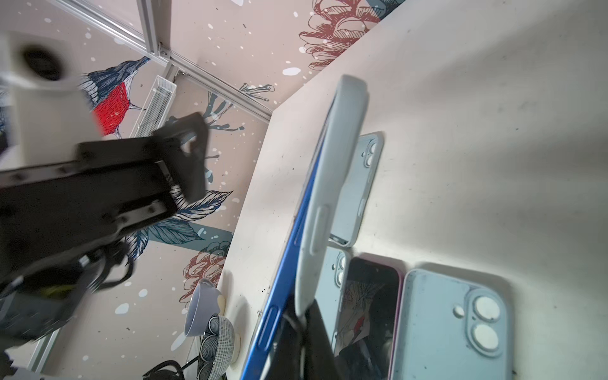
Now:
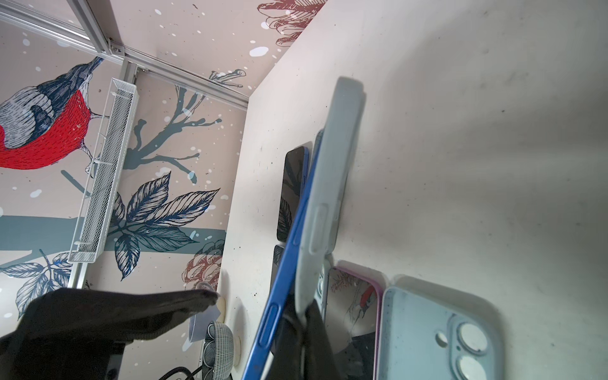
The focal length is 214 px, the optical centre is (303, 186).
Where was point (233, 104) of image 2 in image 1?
[257, 115]
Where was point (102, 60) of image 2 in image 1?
[148, 60]
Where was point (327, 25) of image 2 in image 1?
[361, 55]
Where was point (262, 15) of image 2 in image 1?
[301, 41]
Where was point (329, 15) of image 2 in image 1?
[362, 48]
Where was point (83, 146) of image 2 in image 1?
[116, 132]
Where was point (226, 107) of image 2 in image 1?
[250, 117]
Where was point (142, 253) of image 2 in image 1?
[150, 241]
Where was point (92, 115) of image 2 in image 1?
[130, 106]
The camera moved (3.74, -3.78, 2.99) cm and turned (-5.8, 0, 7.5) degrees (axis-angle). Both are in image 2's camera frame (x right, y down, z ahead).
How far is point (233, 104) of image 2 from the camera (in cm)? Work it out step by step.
Same point in image 1: (257, 115)
Lens distortion: small
Without the rotation = (257, 115) rotated by (5.8, 0, -7.5) degrees = (245, 97)
Disparity in x = 245 - 233 = 12 px
Pixels from centre = 245 - 303 = -58 px
Depth = (focal length * move right - pixels from centre * move ahead) / disparity = (214 * 3.74 - (-58) * 2.99) / 12 = (800.36 - (-173.42)) / 12 = 973.78 / 12 = 81.1 cm
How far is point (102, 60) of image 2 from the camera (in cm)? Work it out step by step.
Same point in image 1: (148, 60)
Lens distortion: small, but non-square pixels can throw off triangulation
Estimated depth ≈ 62.4 cm
